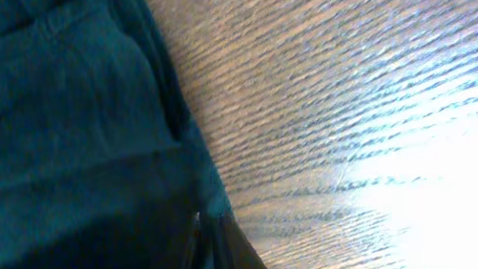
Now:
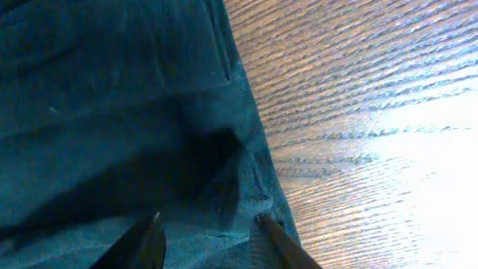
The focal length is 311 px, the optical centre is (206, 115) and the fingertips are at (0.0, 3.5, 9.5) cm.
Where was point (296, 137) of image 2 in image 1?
[260, 195]
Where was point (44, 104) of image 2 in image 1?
out of view
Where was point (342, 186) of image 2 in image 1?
[313, 244]
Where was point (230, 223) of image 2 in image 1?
out of view
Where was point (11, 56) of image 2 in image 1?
out of view
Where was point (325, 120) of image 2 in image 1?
[290, 175]
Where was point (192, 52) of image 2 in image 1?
[139, 111]
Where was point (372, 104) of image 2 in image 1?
[337, 156]
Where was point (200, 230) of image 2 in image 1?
out of view
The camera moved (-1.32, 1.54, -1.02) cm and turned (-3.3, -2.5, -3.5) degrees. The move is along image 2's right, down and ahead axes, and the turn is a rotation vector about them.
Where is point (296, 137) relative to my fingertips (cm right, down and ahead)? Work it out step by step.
In image 1: (260, 195)
Lens distortion: small
Corrected for the turn = (260, 195) rotated by (3.3, 2.5, 3.5) degrees = (269, 180)
Shift in y = 180 - 137 = 43 px
Pixels from centre = 180 - 115 = 65 px
Depth = (focal length * move down - pixels from centre * move ahead) / shift = (311 * 1.54 - 65 * (-1.02)) / 43 = (478.94 - (-66.3)) / 43 = 545.24 / 43 = 12.7 cm
Right of the camera = (x - centre x) * depth / focal length = (296 - 206) * 12.7 / 311 = 3.7 cm
Down from the camera = (y - centre y) * depth / focal length = (137 - 115) * 12.7 / 311 = 0.9 cm
Offset = (right, down, depth) - fingertips = (3.7, 0.9, 12.7) - (0.0, 3.5, 9.5) = (3.7, -2.6, 3.2) cm
If I closed now, would that point be between the fingertips? no
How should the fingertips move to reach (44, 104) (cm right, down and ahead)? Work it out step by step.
In image 1: out of view, so can't triangulate
Depth by eye ≈ 14.2 cm
Right of the camera = (x - centre x) * depth / focal length = (44 - 206) * 14.2 / 311 = -7.4 cm
Down from the camera = (y - centre y) * depth / focal length = (104 - 115) * 14.2 / 311 = -0.5 cm
Offset = (right, down, depth) - fingertips = (-7.4, -0.5, 14.2) - (0.0, 3.5, 9.5) = (-7.4, -4.0, 4.7) cm
If I closed now, would that point be between the fingertips? no
